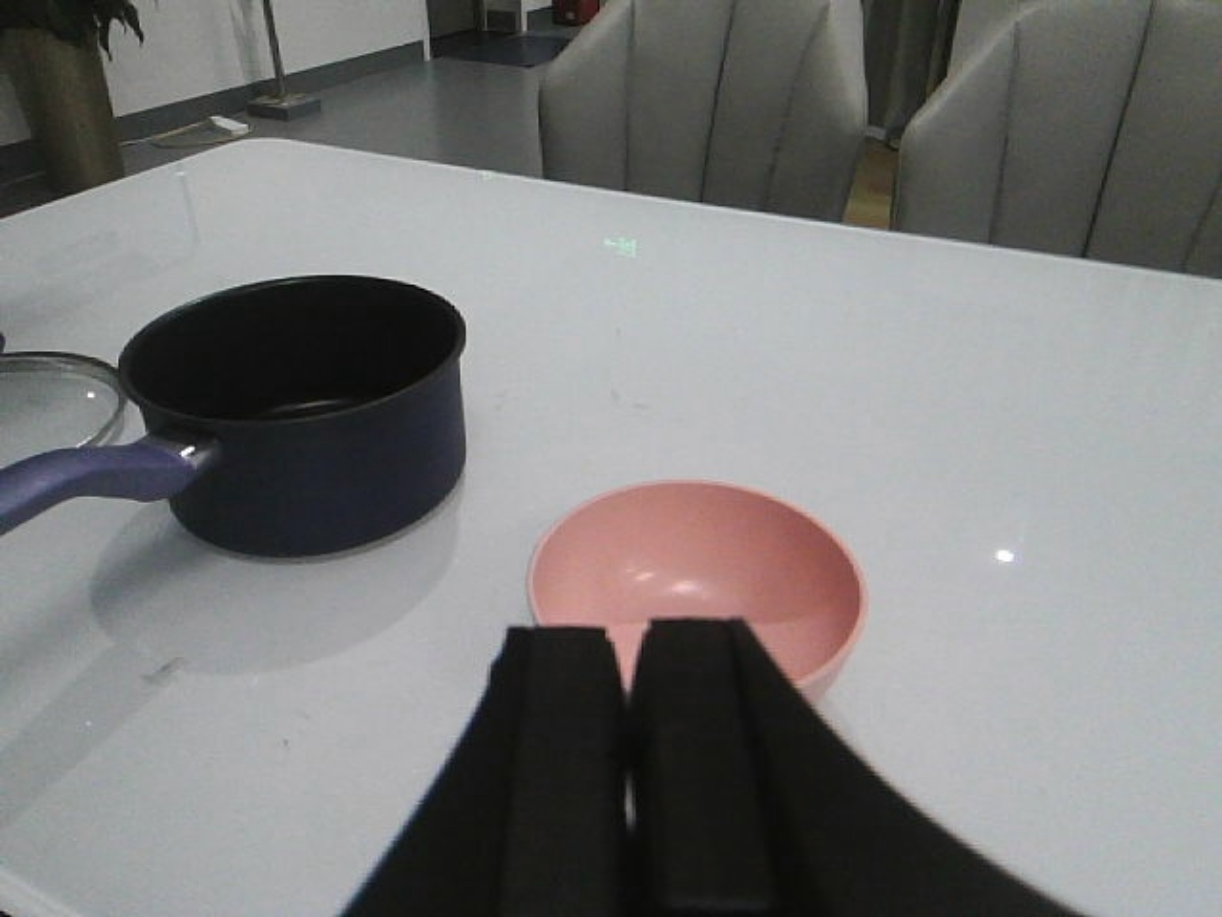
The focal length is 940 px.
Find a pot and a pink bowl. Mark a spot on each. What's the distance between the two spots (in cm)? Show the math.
Pot: pixel (298, 400), depth ≈ 58.1 cm
Pink bowl: pixel (669, 549), depth ≈ 43.8 cm
Gap across the image ≈ 23.1 cm
Depth gap = 58.1 − 43.8 = 14.3 cm
Total distance = √(gap across the image² + depth gap²) = √(23.1² + 14.3²) = 27.2 cm
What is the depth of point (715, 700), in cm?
9.6
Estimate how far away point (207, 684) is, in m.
0.40
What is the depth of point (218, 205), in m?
0.93
